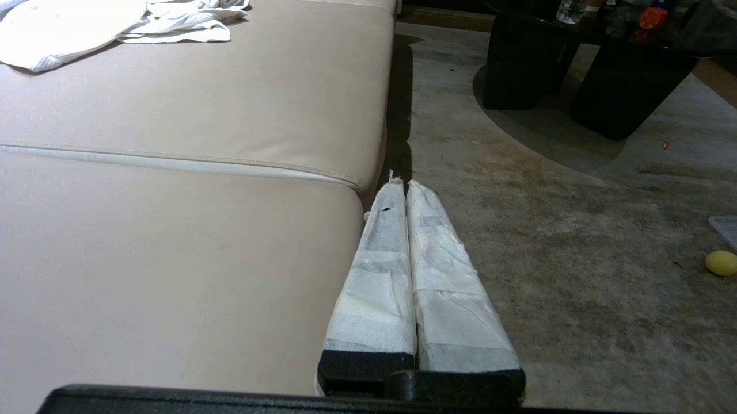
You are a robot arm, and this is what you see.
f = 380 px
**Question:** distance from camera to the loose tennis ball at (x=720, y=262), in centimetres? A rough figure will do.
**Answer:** 97 cm

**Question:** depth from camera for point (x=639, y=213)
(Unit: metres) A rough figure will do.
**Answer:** 1.15 m

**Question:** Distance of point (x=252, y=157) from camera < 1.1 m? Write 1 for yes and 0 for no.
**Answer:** 1

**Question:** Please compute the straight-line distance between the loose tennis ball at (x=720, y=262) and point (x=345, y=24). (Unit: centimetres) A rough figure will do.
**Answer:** 114 cm

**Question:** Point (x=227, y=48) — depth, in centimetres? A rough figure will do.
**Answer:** 73 cm

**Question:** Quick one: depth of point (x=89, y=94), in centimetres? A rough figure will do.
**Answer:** 59 cm

